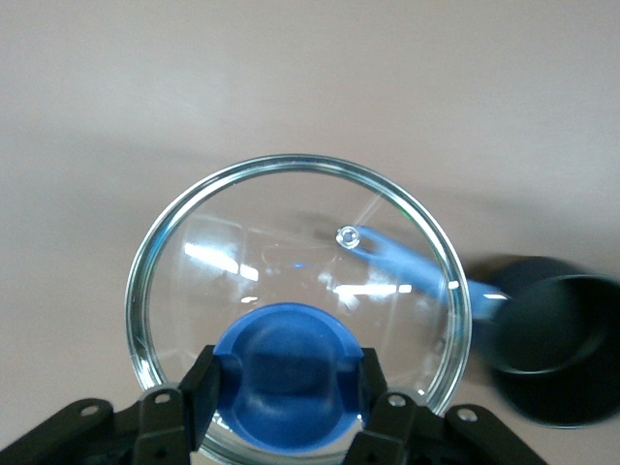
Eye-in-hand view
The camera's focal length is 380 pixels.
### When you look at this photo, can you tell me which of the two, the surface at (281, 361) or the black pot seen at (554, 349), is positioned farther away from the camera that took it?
the black pot seen at (554, 349)

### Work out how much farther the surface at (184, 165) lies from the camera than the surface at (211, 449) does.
around 10.0 inches

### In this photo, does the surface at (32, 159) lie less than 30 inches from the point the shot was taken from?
yes

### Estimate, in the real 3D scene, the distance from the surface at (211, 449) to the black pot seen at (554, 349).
around 16.7 inches

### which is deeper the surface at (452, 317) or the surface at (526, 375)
the surface at (526, 375)

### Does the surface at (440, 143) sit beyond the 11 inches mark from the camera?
yes

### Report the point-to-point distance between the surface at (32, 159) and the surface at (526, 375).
around 26.6 inches

